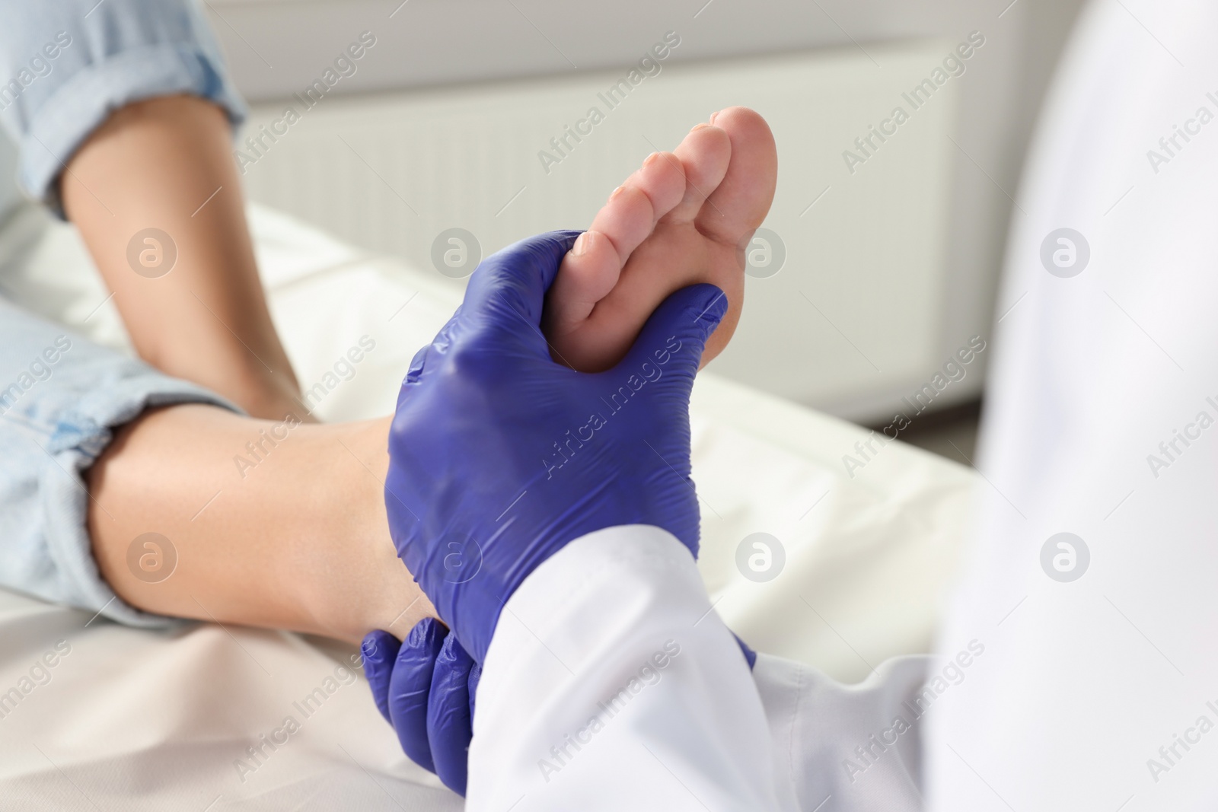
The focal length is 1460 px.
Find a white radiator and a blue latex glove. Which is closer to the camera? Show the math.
White radiator: pixel (815, 213), depth: about 156.6 cm
Blue latex glove: pixel (535, 440), depth: about 52.5 cm
Comparison: 52.5 < 156.6
Closer: blue latex glove
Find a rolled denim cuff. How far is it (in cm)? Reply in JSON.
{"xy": [107, 99], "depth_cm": 79.0}
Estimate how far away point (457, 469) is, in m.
0.521
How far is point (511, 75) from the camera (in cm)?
138.6
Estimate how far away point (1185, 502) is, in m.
0.346
